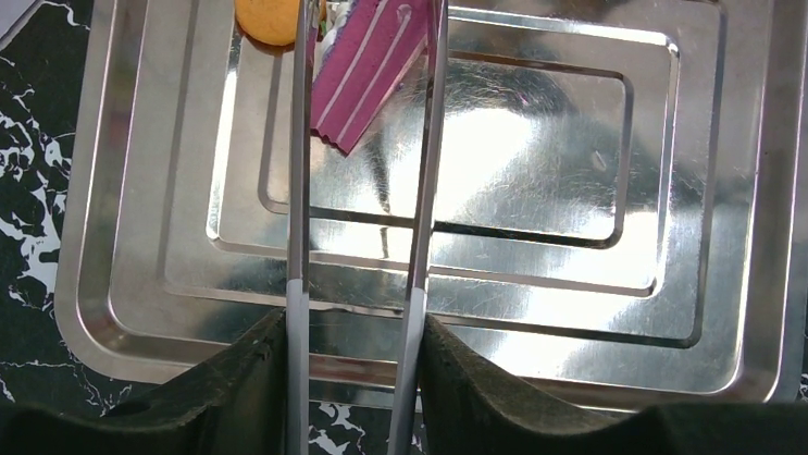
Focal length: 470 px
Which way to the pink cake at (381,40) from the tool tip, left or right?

Right.

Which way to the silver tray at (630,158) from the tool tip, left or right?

Right.

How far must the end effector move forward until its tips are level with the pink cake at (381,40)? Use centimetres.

14.4 cm.

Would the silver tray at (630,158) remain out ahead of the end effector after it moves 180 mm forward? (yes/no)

No.

